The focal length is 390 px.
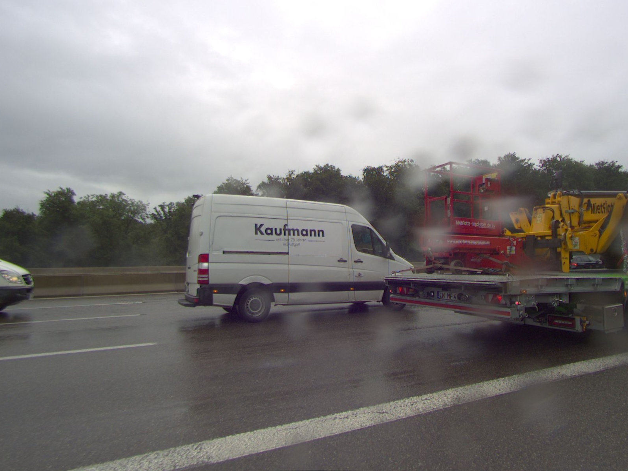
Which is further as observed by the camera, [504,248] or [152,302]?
[152,302]

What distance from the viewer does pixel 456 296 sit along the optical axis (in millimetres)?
5270

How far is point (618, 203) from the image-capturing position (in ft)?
21.0

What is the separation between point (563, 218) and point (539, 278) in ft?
8.90

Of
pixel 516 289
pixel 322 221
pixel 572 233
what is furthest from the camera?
pixel 322 221

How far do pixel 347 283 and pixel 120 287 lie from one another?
1160 cm

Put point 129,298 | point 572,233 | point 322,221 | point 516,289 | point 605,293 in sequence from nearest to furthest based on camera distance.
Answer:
point 516,289 < point 605,293 < point 572,233 < point 322,221 < point 129,298

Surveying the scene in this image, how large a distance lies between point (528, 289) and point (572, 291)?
0.92m

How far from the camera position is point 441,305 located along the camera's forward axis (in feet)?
18.0

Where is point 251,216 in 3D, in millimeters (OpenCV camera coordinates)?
(-1341, -392, 8224)

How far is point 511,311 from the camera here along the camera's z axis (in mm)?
6677

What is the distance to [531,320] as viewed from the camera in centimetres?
569

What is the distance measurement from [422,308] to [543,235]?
247 centimetres

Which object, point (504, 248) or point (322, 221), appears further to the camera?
point (322, 221)

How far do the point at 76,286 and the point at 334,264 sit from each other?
12179 millimetres

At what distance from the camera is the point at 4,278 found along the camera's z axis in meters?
9.56

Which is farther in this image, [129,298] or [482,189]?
[129,298]

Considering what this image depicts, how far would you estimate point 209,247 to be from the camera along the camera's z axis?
25.3ft

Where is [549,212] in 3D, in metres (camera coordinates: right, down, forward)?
(4.39, -0.41, 7.14)

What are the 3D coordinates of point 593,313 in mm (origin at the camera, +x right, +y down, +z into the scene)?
(4056, 1081, 5543)

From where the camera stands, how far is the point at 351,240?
909 centimetres

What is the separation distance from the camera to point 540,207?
22.8ft

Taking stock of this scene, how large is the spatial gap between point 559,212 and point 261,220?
5.86m
